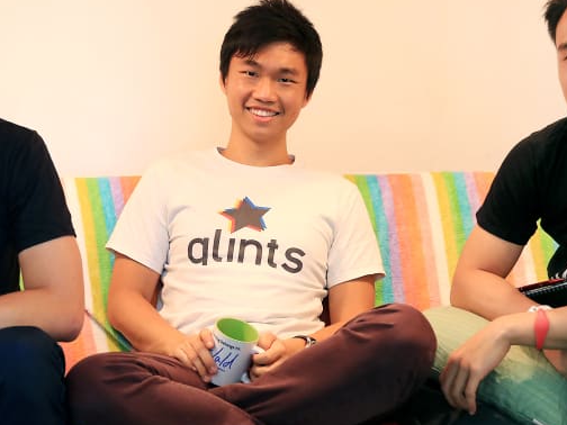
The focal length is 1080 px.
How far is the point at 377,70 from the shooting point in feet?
9.90

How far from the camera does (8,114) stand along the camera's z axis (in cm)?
288

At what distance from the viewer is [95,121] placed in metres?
2.91

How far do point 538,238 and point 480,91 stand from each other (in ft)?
1.99

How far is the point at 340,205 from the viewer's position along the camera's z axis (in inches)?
92.6

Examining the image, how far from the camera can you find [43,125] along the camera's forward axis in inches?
114

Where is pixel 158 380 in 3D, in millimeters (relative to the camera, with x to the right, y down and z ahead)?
(-208, 278, 1784)

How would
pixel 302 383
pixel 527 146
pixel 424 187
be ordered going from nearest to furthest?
pixel 302 383
pixel 527 146
pixel 424 187

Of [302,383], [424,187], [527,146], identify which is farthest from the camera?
[424,187]

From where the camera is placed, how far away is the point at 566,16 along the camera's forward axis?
2.03 meters

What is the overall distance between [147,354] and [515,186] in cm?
79

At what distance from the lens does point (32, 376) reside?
1.66m

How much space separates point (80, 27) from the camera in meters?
2.90

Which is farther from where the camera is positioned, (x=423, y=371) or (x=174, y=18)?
(x=174, y=18)

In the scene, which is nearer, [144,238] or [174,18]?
[144,238]

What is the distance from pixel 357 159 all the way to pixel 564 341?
1.25m

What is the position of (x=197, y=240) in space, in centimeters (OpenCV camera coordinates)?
(-18, 6, 225)

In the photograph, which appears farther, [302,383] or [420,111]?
[420,111]

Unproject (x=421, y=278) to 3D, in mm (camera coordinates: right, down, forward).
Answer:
(321, 153, 2533)

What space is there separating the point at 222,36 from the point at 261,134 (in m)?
0.66

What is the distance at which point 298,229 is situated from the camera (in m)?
2.27

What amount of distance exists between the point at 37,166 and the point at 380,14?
1378mm

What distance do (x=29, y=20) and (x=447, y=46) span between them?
1.14 meters
